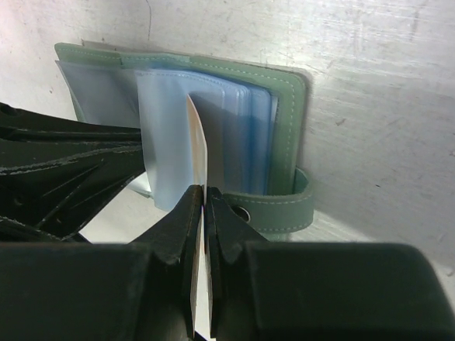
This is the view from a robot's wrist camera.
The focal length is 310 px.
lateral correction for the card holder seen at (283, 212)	0.035m to the right
